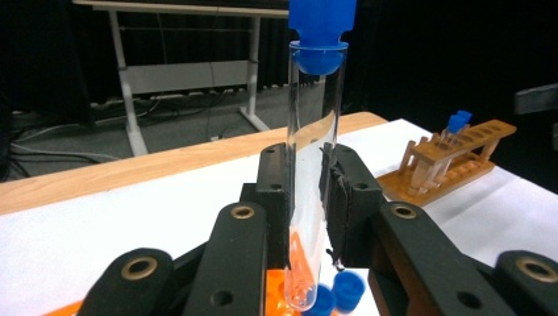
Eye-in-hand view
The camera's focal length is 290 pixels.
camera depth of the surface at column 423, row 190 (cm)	40
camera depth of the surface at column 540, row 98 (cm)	30
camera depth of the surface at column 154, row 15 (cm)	166
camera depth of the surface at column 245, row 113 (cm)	201
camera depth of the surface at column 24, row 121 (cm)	166
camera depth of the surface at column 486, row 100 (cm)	98
